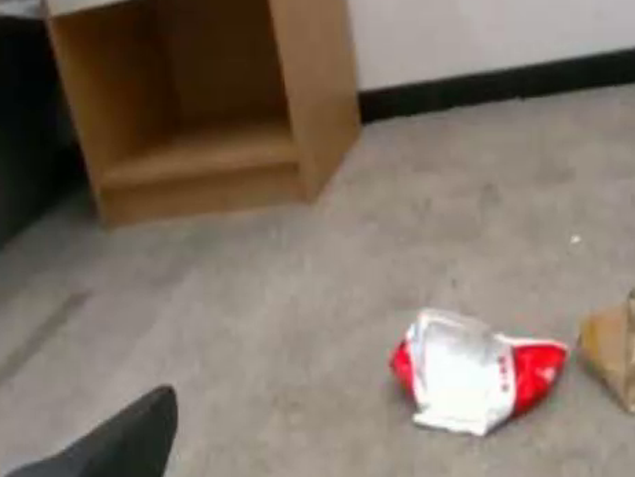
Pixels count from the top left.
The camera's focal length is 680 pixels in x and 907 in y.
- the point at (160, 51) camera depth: 1396 millimeters.
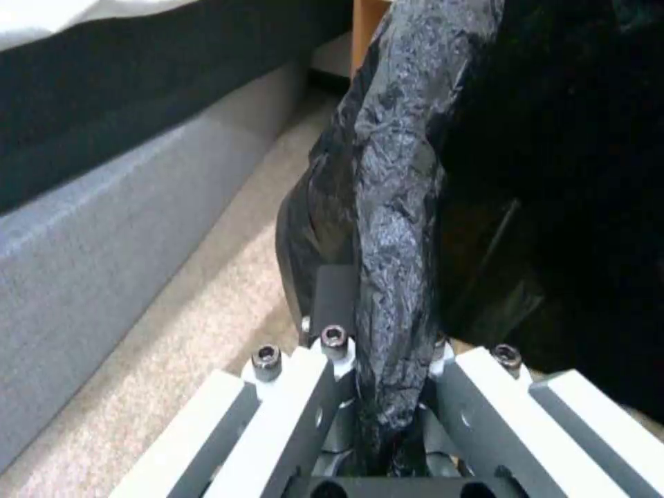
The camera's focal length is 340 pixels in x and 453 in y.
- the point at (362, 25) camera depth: 657 millimeters.
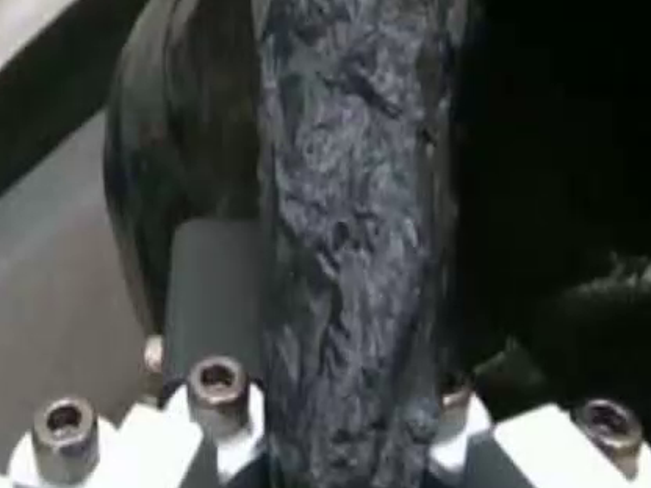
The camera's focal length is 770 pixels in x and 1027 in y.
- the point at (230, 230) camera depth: 120 millimeters.
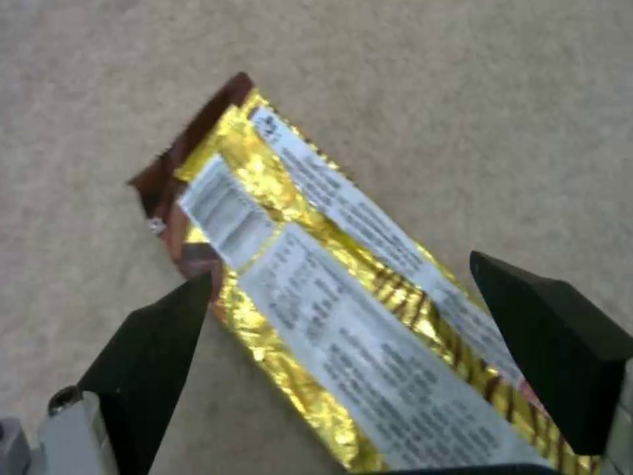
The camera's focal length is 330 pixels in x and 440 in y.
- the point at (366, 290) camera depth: 121 millimeters.
